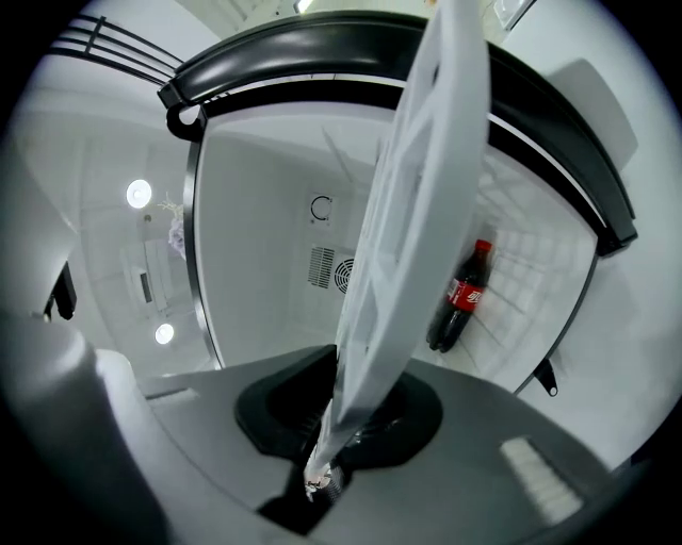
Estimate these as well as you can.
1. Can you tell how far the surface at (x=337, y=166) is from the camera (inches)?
Roughly 6.1 in.
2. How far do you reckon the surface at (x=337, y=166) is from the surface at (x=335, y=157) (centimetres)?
3.0 cm
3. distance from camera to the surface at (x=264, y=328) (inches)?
Estimated at 10.1 in.
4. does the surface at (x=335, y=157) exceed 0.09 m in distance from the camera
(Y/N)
Y
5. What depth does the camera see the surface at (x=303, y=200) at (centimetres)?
Close to 26.7 cm.
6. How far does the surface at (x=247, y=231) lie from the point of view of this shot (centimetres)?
About 17.0 cm.
